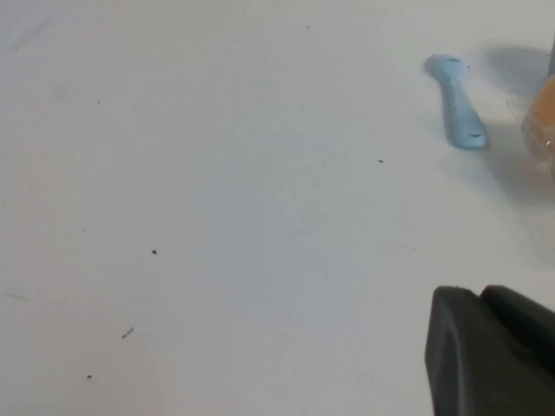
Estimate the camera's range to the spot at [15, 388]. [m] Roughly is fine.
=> about 0.23 meters
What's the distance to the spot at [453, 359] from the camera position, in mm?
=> about 103 millimeters
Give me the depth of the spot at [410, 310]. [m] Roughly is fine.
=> about 0.28 meters
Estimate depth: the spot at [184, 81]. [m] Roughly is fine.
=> about 0.45 meters
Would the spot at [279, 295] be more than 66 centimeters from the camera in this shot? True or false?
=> false
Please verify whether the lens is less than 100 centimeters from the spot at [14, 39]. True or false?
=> true
